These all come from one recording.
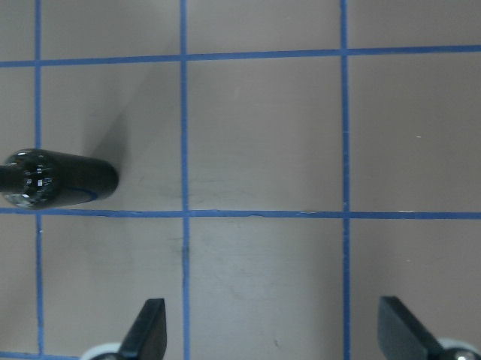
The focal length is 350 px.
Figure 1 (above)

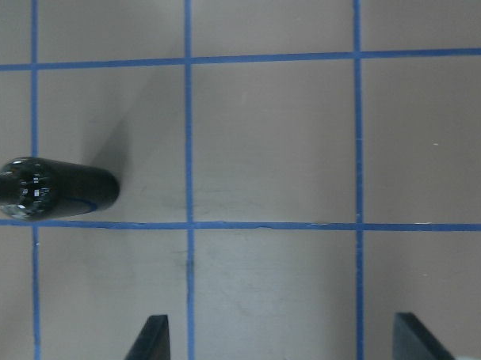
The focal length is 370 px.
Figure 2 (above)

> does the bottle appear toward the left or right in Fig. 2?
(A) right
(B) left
B
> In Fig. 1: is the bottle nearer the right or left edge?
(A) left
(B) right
A
